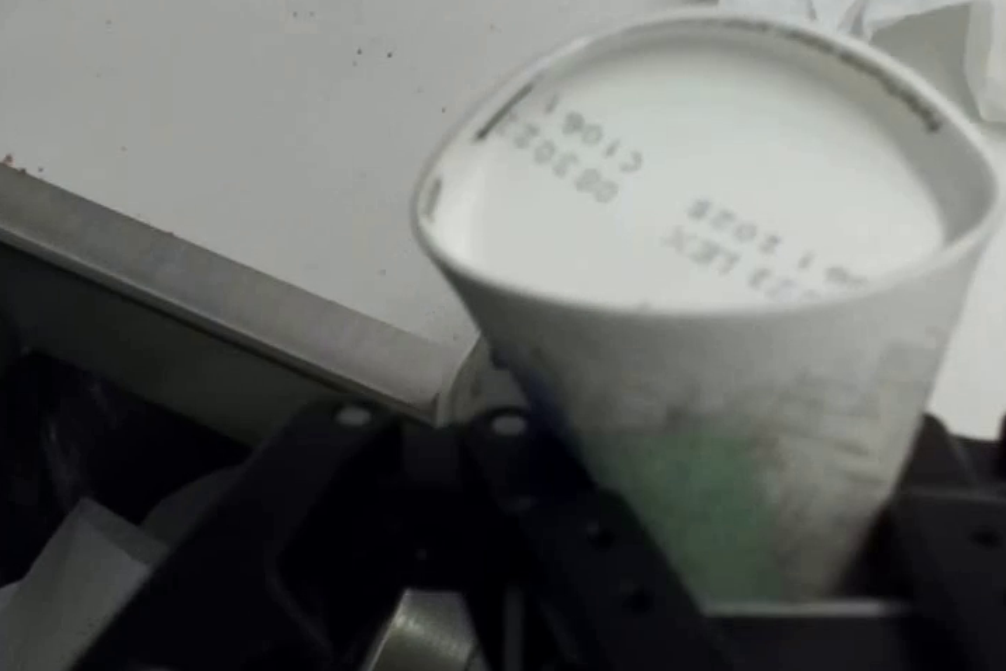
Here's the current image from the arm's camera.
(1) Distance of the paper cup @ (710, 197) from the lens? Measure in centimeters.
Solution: That's 12.3 centimeters.
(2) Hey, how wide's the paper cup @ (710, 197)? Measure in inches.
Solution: Around 2.4 inches across.
